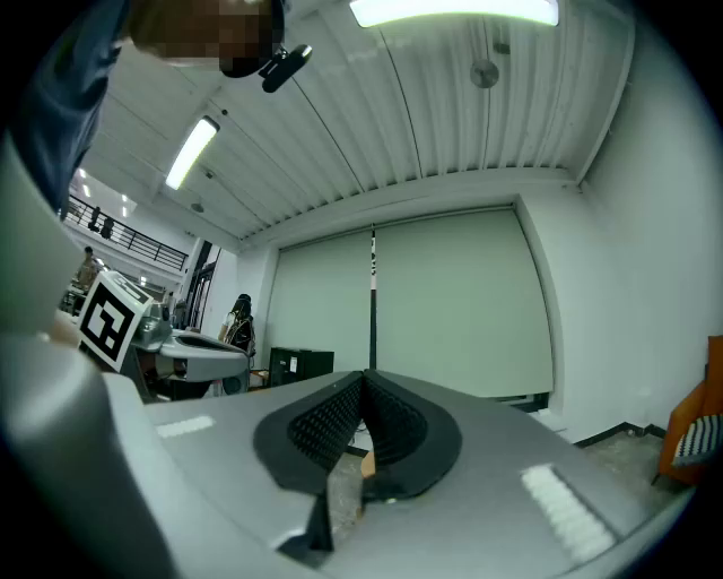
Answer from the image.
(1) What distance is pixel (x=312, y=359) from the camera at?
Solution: 118 centimetres
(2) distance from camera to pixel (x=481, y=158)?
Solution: 130 centimetres
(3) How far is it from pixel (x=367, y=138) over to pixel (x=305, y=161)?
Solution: 72 centimetres
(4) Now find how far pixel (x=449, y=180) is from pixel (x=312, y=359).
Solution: 218 centimetres
